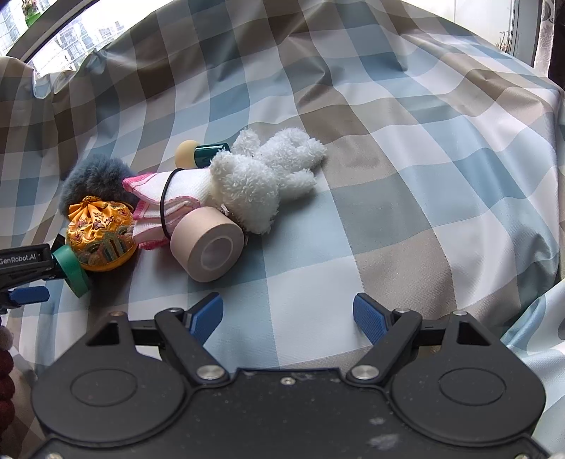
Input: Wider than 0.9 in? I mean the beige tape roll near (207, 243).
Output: Yes.
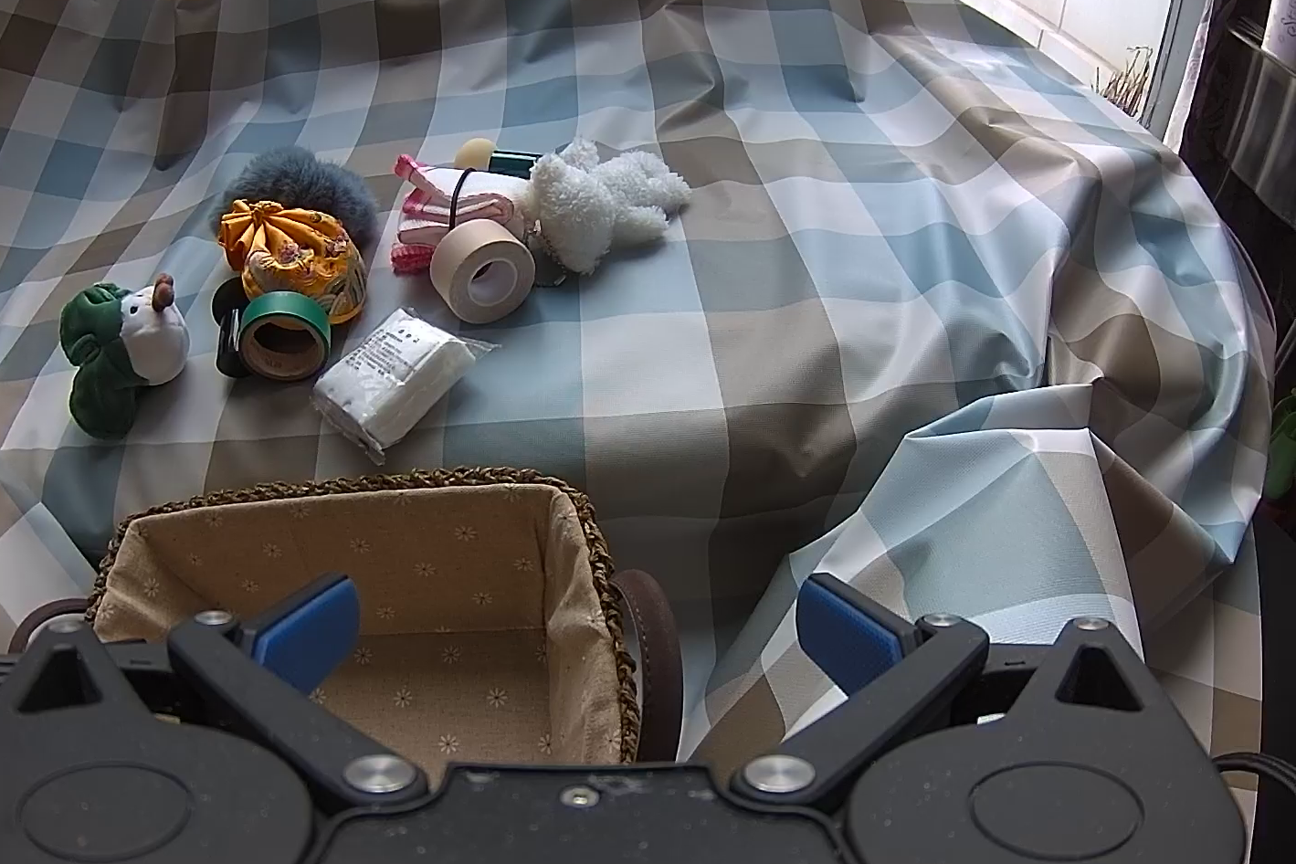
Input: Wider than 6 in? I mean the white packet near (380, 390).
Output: No.
